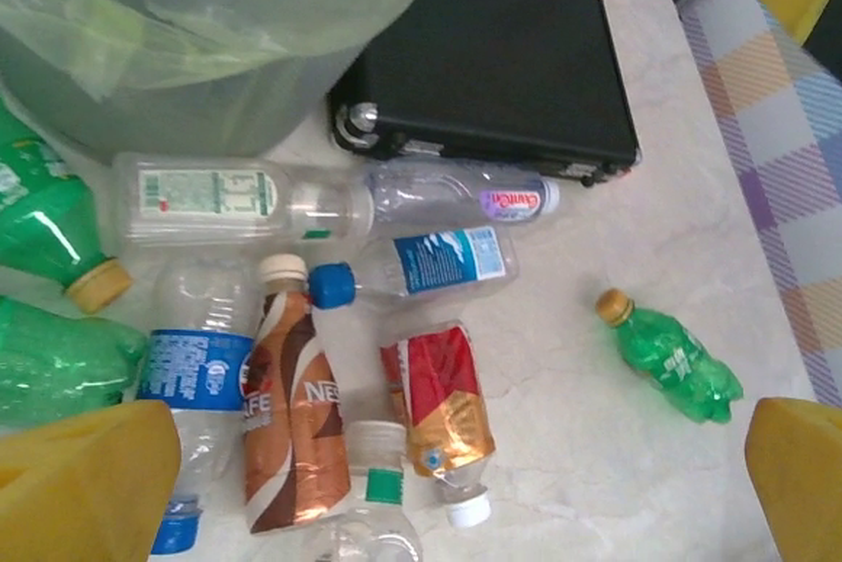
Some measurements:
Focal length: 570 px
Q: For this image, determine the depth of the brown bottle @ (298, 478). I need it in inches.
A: About 12.2 in from the camera.
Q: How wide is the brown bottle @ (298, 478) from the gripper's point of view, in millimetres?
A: Approximately 53 mm.
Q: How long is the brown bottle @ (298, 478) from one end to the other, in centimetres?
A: That's around 16.0 cm.
